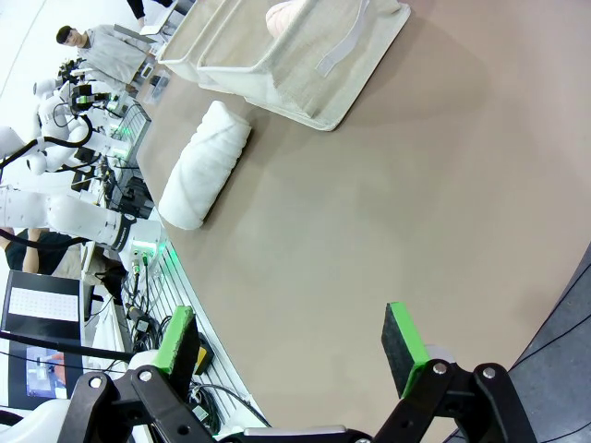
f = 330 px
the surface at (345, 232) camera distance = 0.355 m
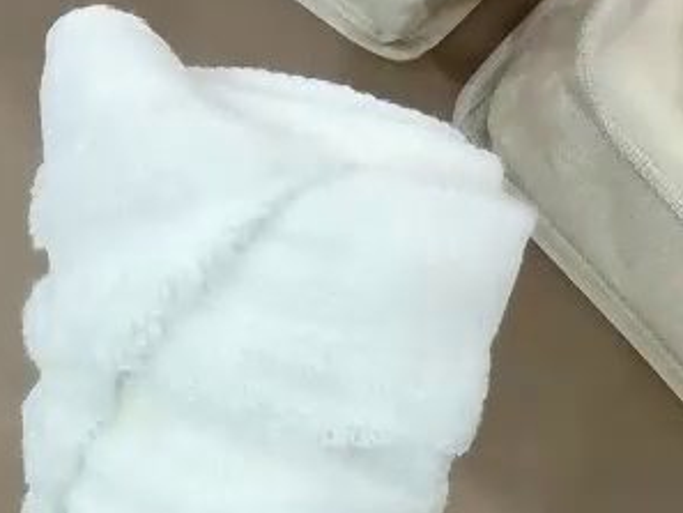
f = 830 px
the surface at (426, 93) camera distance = 0.322 m
